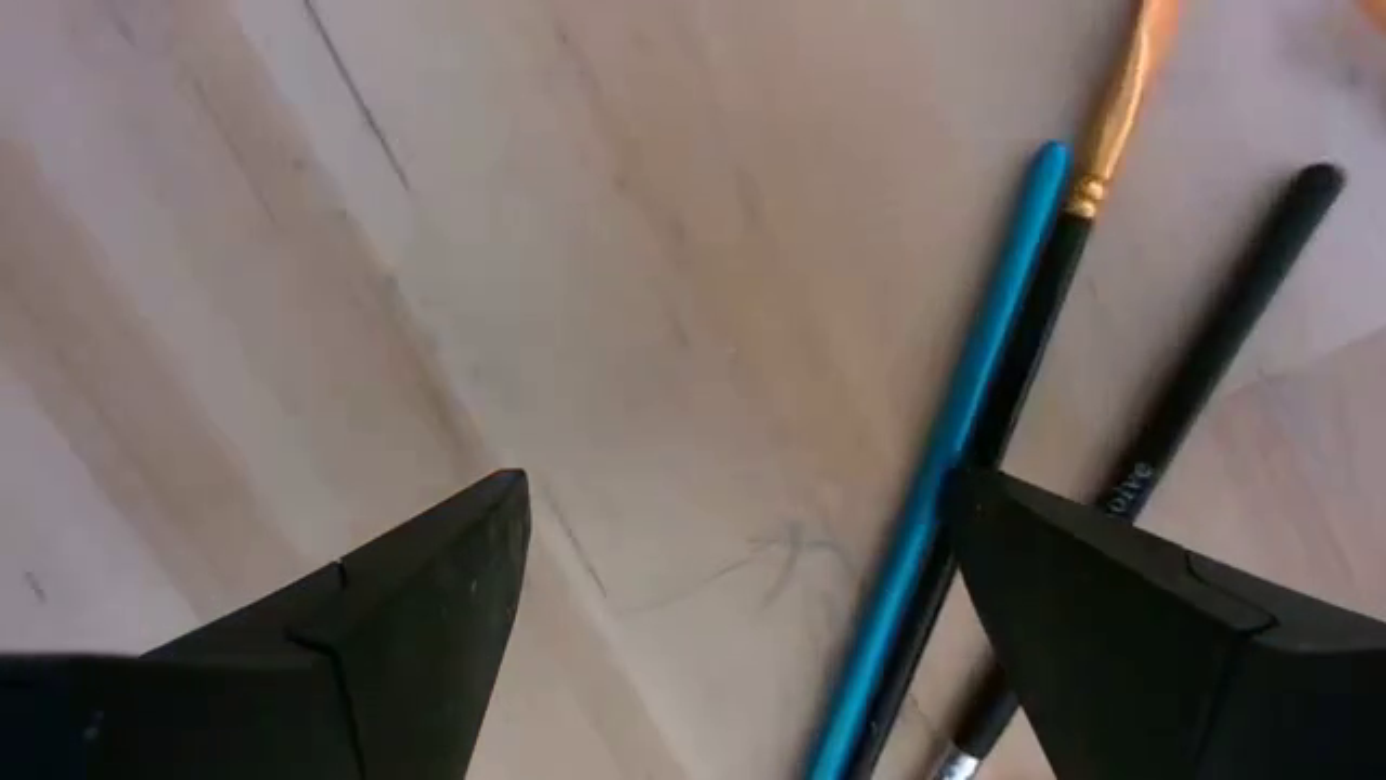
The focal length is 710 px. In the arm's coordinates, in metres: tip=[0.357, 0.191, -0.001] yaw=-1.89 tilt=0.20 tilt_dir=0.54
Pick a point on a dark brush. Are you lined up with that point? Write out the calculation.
Dark brush: pixel (1213, 326)
Going straight down, the gripper lands at: (761, 483)
Offset right in the image ≈ 0.066 m
Offset up in the image ≈ 0.028 m
Image right, in the arm's axes = (cos(yaw), sin(yaw)) = (cos(-1.89), sin(-1.89)) = (-0.314, -0.949)
Image up, in the arm's axes = (-sin(yaw), cos(yaw)) = (0.949, -0.314)
Move = offset right · image right + offset up · image up = 0.066 · (-0.314, -0.949) + 0.028 · (0.949, -0.314) = (0.006, -0.071) m
New position = tip + move = (0.357, 0.191) + (0.006, -0.071) = (0.363, 0.120) m
Length of the move = √(0.006² + (-0.071)²) = 0.071 m
Lined up (within 0.02 m)? 0.071 ≥ 0.02, so no
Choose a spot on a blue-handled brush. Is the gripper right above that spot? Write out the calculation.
Blue-handled brush: pixel (949, 458)
Going straight down, the gripper lands at: (761, 483)
Offset right in the image ≈ 0.030 m
Offset up in the image ≈ 0.007 m
Image right, in the arm's axes = (cos(yaw), sin(yaw)) = (cos(-1.89), sin(-1.89)) = (-0.314, -0.949)
Image up, in the arm's axes = (-sin(yaw), cos(yaw)) = (0.949, -0.314)
Move = offset right · image right + offset up · image up = 0.030 · (-0.314, -0.949) + 0.007 · (0.949, -0.314) = (-0.003, -0.031) m
New position = tip + move = (0.357, 0.191) + (-0.003, -0.031) = (0.354, 0.160) m
Length of the move = √((-0.003)² + (-0.031)²) = 0.031 m
Lined up (within 0.02 m)? 0.031 ≥ 0.02, so no
